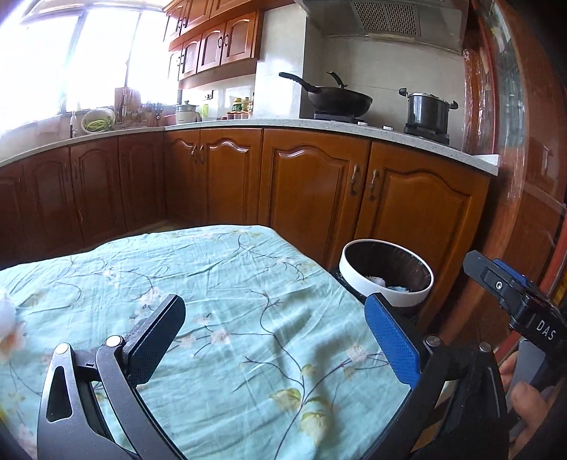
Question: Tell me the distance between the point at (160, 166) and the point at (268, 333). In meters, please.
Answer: 1.516 metres.

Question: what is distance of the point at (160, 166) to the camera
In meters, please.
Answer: 1.389 metres.

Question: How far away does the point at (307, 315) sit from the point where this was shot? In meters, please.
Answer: 0.291 metres.

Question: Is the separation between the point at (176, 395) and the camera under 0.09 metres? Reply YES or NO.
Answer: NO.

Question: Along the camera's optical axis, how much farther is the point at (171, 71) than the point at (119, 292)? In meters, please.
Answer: 1.224 metres.

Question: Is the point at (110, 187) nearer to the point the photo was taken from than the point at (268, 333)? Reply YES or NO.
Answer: NO.

